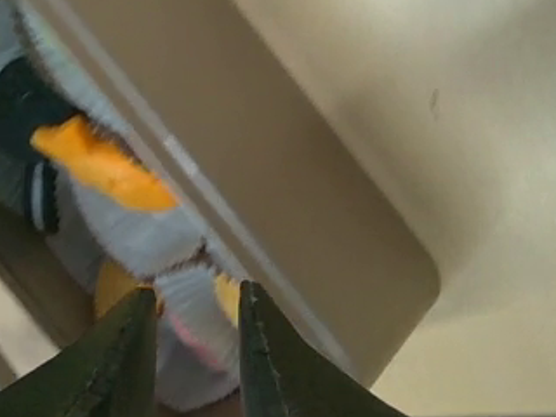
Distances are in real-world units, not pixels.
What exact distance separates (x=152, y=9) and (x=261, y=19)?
0.117 feet

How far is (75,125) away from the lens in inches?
10.19

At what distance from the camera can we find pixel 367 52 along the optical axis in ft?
0.641

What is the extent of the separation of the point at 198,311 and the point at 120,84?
13.8 cm

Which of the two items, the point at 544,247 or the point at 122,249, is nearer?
the point at 544,247

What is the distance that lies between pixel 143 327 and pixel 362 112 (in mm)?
108

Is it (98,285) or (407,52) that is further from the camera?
(98,285)

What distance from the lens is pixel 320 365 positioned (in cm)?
9.8

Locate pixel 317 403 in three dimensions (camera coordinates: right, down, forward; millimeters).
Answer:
(5, 24, 83)

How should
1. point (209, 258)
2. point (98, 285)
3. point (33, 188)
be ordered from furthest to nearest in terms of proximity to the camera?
point (98, 285), point (33, 188), point (209, 258)

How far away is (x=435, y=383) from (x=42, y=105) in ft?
0.615

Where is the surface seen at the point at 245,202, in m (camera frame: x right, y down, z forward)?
(-0.009, -0.002, 0.191)

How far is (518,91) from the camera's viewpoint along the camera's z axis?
173 millimetres

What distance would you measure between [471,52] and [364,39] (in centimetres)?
3.1

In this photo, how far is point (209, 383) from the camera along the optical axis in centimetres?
32.3

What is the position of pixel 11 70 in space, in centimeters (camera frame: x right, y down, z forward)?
(-10.9, -5.6, 27.2)

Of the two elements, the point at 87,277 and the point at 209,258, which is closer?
the point at 209,258

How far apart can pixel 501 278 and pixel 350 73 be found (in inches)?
2.99

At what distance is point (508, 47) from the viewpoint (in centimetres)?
16.8

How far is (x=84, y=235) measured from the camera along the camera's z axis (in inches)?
12.96

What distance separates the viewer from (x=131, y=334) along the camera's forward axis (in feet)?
0.374

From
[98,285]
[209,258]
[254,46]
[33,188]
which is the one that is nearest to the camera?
[254,46]

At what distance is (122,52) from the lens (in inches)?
7.27
